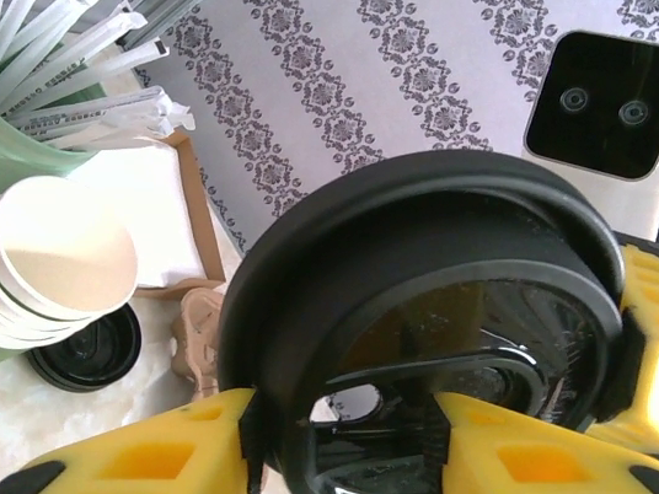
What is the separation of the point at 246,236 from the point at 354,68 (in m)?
0.312

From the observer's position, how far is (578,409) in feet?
0.333

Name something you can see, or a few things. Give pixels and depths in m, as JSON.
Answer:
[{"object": "black lid", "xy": [424, 221], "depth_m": 0.081}]

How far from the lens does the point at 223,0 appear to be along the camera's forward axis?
70.1 cm

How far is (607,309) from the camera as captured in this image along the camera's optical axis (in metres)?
0.086

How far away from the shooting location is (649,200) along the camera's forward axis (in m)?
0.164

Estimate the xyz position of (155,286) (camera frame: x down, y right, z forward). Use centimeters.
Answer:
(4.2, -18.1, 50.9)

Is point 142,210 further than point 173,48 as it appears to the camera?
No

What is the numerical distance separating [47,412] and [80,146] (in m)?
0.212

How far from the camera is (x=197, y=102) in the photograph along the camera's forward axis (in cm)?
75.5

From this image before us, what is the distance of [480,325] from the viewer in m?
0.087

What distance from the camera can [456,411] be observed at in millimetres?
81

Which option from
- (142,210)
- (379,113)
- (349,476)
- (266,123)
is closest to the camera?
(349,476)

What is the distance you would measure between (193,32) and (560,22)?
1.686ft

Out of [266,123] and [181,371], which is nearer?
[181,371]

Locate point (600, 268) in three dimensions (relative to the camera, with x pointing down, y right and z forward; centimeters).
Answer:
(0.4, 5.3, 9.2)

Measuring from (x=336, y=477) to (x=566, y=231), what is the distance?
2.60 inches

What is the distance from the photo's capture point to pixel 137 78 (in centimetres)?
71.5
